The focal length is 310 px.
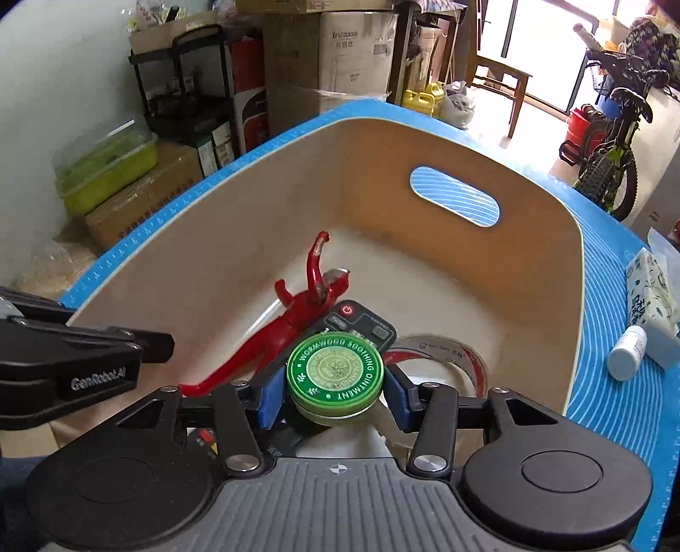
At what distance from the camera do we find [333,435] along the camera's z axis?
180 millimetres

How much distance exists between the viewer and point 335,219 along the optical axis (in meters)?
0.295

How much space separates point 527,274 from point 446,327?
82 millimetres

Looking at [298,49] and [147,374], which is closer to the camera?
[147,374]

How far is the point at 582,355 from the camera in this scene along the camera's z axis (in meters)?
0.245

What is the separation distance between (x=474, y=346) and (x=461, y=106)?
1654mm

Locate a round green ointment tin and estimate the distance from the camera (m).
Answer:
(336, 374), 0.131 m

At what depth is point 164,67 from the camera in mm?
816

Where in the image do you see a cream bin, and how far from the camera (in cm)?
(255, 204), 20.2 cm

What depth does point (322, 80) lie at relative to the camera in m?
0.771

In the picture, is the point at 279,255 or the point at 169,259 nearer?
the point at 169,259

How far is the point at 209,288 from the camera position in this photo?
20.1cm

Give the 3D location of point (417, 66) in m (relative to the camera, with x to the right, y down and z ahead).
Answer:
(0.376, -1.104, 1.179)

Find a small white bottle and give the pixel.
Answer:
(627, 353)

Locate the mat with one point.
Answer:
(608,382)

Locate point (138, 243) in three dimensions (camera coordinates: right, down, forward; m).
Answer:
(-0.225, -0.062, 0.305)

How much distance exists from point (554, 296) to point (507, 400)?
0.434ft

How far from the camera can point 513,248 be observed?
0.763ft

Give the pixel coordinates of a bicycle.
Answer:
[608,153]

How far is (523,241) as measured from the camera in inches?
8.72

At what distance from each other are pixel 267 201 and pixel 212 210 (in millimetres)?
47

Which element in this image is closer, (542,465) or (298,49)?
(542,465)

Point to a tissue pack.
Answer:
[650, 297]
